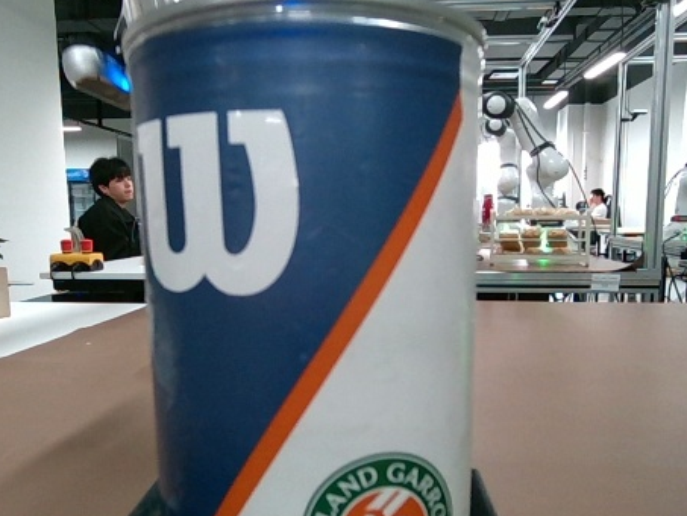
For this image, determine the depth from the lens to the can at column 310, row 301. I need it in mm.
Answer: 95 millimeters
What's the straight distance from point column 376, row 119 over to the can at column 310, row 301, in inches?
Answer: 1.2 inches
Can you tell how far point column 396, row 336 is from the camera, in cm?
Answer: 9.9 centimeters
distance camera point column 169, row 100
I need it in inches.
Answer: 3.9 inches
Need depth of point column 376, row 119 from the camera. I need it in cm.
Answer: 9.4 centimeters
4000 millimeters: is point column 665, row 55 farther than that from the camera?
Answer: no
